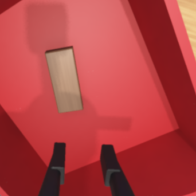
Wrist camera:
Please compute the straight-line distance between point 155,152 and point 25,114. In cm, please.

15.5 centimetres

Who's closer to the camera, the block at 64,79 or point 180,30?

point 180,30

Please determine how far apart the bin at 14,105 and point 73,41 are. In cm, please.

10.0 centimetres

